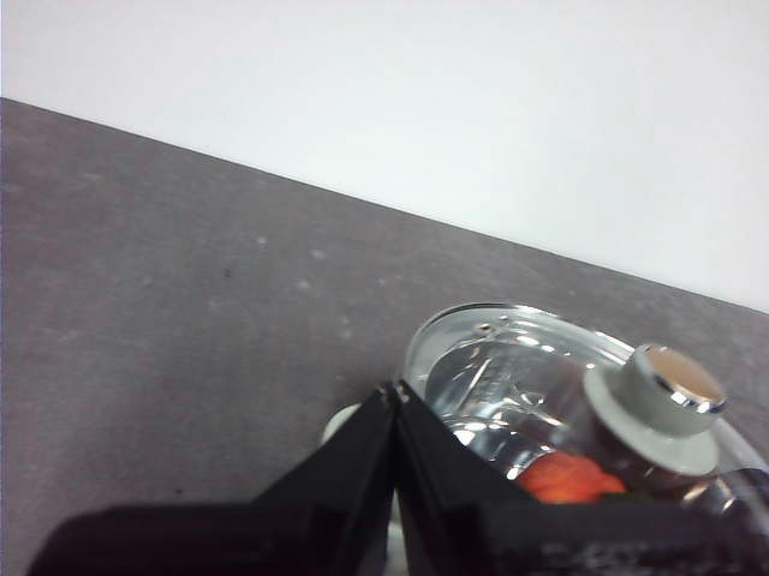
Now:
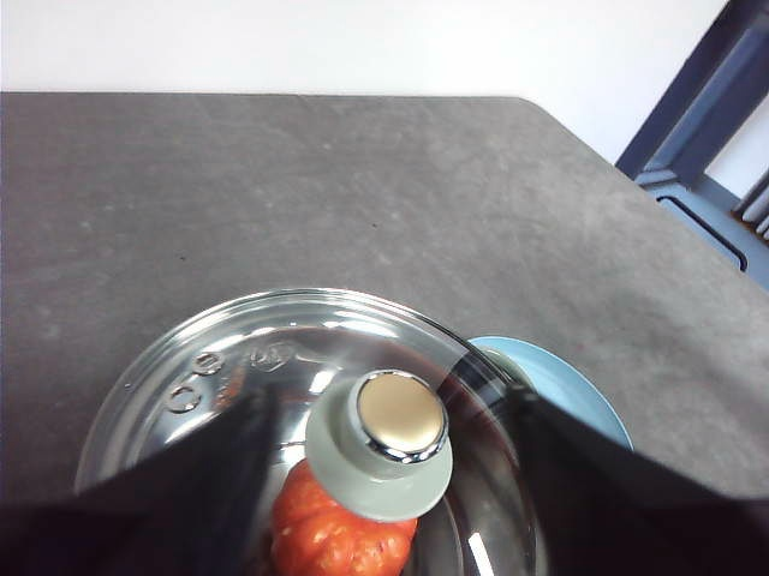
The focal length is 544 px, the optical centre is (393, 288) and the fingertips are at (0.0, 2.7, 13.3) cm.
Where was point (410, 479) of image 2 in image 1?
[678, 442]
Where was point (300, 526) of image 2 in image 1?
[541, 490]
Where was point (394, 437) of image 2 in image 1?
[678, 384]
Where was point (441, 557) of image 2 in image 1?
out of view
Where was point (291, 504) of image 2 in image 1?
[536, 474]
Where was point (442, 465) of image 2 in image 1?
[709, 449]
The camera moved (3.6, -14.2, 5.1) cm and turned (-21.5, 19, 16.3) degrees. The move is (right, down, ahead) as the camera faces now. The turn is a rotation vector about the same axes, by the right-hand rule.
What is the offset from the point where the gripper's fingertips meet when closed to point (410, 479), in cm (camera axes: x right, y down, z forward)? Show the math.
In image 1: (678, 442)
Lens distortion: small
Without the rotation = (678, 442) rotated by (21.5, -19, -16.3) degrees = (474, 178)
Disparity in y = 178 - 479 = -301 px
Pixels from centre = 178 - 288 = -110 px
Depth = (focal length * move down - pixels from centre * move ahead) / disparity = (544 * (-14.2) - (-110) * 5.1) / (-301) = (-7724.8 - (-561)) / (-301) = -7163.8 / (-301) = 23.8 cm
Right of the camera = (x - centre x) * depth / focal length = (410 - 393) * 23.8 / 544 = 0.7 cm
Down from the camera = (y - centre y) * depth / focal length = (479 - 288) * 23.8 / 544 = 8.4 cm
From the fingertips = (right, down, depth) - fingertips = (0.7, 8.4, 23.8) - (0.0, 2.7, 13.3) = (0.7, 5.7, 10.5) cm
Between the fingers? no
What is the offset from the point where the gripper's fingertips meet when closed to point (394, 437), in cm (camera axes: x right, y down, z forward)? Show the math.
In image 1: (678, 384)
Lens distortion: small
Without the rotation = (678, 384) rotated by (21.5, -19, -16.3) degrees = (466, 126)
Disparity in y = 126 - 437 = -311 px
Pixels from centre = 126 - 288 = -162 px
Depth = (focal length * move down - pixels from centre * move ahead) / disparity = (544 * (-14.2) - (-162) * 5.1) / (-311) = (-7724.8 - (-826.2)) / (-311) = -6898.6 / (-311) = 22.2 cm
Right of the camera = (x - centre x) * depth / focal length = (394 - 393) * 22.2 / 544 = 0.0 cm
Down from the camera = (y - centre y) * depth / focal length = (437 - 288) * 22.2 / 544 = 6.1 cm
From the fingertips = (right, down, depth) - fingertips = (0.0, 6.1, 22.2) - (0.0, 2.7, 13.3) = (0.0, 3.4, 8.9) cm
Between the fingers? no
